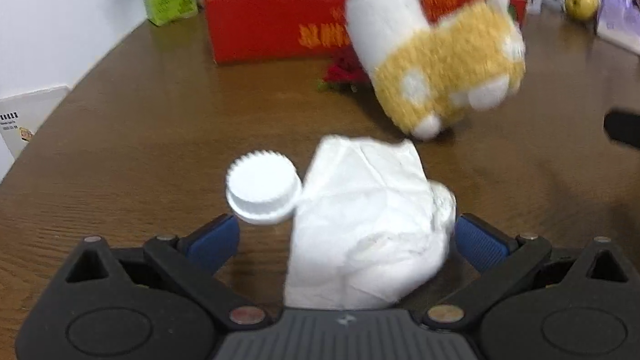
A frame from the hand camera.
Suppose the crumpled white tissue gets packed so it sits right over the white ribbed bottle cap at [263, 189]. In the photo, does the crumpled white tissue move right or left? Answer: left
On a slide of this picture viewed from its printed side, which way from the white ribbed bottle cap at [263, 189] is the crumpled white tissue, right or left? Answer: right
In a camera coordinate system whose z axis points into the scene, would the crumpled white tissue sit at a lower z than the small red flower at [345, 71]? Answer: yes
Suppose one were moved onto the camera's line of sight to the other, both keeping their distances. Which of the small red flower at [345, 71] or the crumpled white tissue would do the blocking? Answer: the crumpled white tissue
